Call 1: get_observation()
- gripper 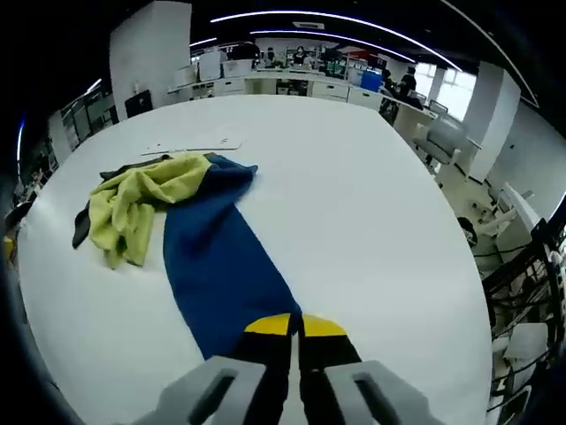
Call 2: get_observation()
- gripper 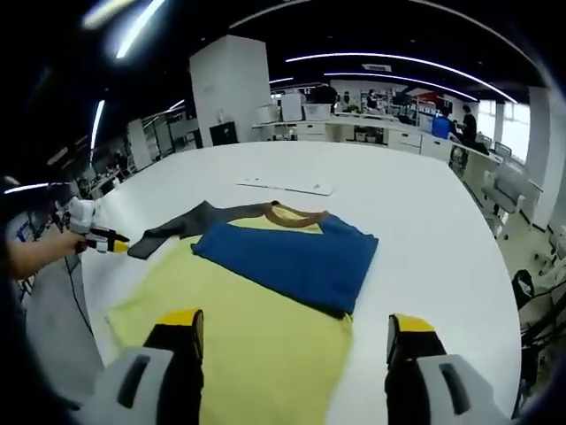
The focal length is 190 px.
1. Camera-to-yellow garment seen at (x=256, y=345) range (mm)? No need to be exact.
Approx. 178 millimetres
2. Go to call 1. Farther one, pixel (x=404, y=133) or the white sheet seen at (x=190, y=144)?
Pixel (x=404, y=133)
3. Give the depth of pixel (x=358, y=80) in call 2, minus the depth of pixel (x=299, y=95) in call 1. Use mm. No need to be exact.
553 millimetres
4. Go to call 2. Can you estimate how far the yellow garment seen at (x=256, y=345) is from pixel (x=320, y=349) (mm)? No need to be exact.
Approx. 71 millimetres
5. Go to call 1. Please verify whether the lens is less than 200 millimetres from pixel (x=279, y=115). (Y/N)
N
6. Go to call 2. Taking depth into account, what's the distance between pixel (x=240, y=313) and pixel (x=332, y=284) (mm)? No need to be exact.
Approx. 125 millimetres
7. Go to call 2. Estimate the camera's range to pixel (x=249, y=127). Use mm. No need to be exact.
Approx. 2456 millimetres
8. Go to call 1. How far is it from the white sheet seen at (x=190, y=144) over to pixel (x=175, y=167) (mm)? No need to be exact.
Approx. 188 millimetres
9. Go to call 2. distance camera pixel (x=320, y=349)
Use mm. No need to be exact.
Approx. 170 millimetres
